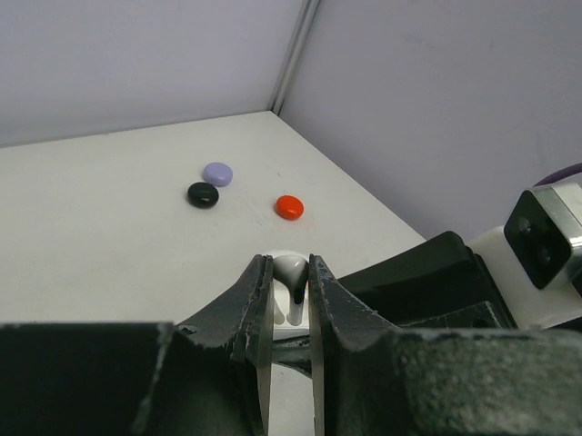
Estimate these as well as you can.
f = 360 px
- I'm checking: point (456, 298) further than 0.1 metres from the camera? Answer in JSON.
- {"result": true}
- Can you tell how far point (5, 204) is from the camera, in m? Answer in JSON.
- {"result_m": 0.440}
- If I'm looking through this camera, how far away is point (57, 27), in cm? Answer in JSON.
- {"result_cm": 47.4}
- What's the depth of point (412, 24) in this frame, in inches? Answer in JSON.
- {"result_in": 25.3}
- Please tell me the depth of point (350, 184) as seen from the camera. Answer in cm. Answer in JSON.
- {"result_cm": 75.6}
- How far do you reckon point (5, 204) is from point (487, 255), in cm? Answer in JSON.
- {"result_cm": 52.8}
